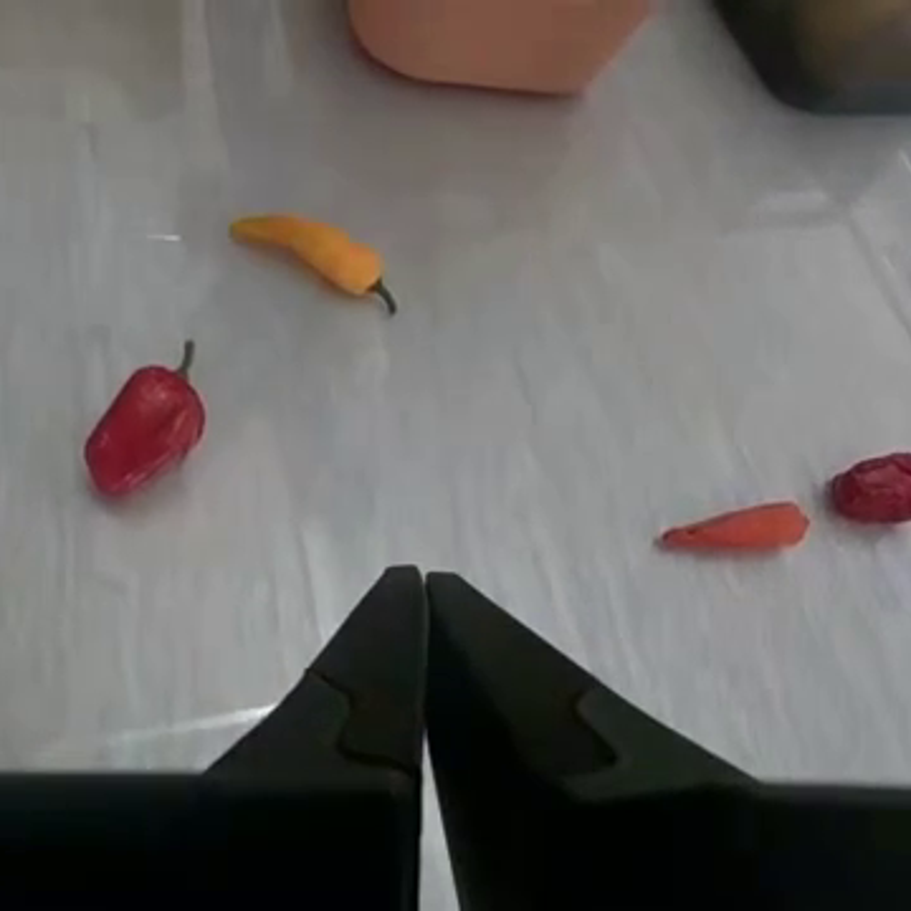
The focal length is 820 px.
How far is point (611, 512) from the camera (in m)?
0.28
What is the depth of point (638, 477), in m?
0.29
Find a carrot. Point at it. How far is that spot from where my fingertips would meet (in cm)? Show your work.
Where the fingertips would meet: at (429, 603), depth ≈ 10.9 cm
Carrot: at (768, 527), depth ≈ 28.1 cm
Ahead = object depth − fingertip depth = 28.1 − 10.9 = 17.2 cm
Right of the fingertips ≈ 13.3 cm
Down from the fingertips ≈ 0.4 cm
Straight-line distance = √(ahead² + right² + down²) = √(17.2² + 13.3² + 0.4²) = 21.7 cm
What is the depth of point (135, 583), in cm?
23.1
